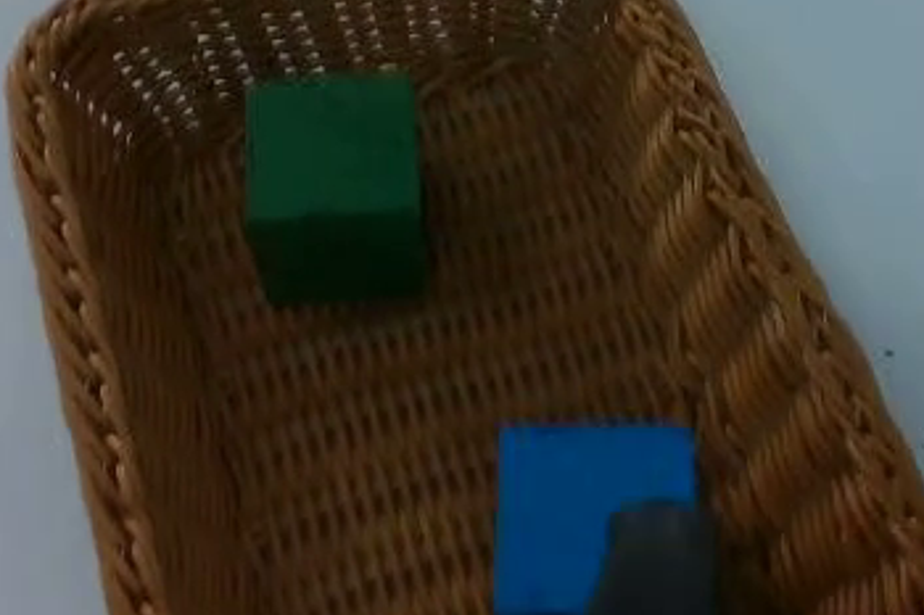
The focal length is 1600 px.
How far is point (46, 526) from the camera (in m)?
0.456
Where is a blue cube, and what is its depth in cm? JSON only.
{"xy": [563, 476], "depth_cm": 40.3}
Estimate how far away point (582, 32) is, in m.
0.518
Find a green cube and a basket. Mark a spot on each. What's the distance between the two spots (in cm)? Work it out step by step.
Green cube: at (333, 225), depth: about 45.1 cm
Basket: at (289, 468), depth: about 45.9 cm
Gap in the image plane: about 7.1 cm
Depth gap = 45.9 - 45.1 = 0.8 cm
Distance = sqrt(gap in the image plane^2 + depth gap^2) = sqrt(7.1^2 + 0.8^2) = 7.1 cm
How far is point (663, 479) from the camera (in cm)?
40.3
